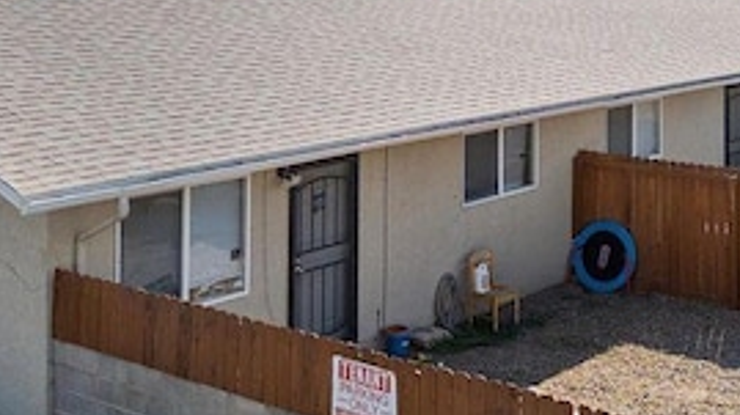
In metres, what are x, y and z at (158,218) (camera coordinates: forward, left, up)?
(12.54, 1.92, -0.09)

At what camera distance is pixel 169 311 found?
10264 millimetres

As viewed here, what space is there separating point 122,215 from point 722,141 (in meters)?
12.7

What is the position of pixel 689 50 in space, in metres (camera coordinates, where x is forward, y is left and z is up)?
(20.59, -5.01, 2.47)

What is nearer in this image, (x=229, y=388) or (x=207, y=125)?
(x=229, y=388)

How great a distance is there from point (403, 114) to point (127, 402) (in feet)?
16.5

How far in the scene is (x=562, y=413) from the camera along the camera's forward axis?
785 centimetres

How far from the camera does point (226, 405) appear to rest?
9973mm

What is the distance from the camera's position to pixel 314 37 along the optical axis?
16716mm

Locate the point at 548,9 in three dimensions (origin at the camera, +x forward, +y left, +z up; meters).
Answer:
(21.64, -2.92, 3.25)

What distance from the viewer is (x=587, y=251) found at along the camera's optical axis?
17.5 m

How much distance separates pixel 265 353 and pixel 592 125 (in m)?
9.48

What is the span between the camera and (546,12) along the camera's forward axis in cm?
2141

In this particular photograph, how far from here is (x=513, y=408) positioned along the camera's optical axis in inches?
317

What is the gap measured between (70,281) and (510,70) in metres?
7.81

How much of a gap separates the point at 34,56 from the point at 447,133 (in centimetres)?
430

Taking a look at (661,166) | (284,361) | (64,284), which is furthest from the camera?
(661,166)

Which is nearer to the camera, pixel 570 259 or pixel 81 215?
pixel 81 215

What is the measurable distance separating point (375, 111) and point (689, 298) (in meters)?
5.19

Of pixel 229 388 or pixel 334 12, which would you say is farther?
pixel 334 12

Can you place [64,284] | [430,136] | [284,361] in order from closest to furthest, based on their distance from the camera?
[284,361] → [64,284] → [430,136]

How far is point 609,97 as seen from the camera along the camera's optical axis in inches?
665

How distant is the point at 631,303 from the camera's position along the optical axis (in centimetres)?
1679
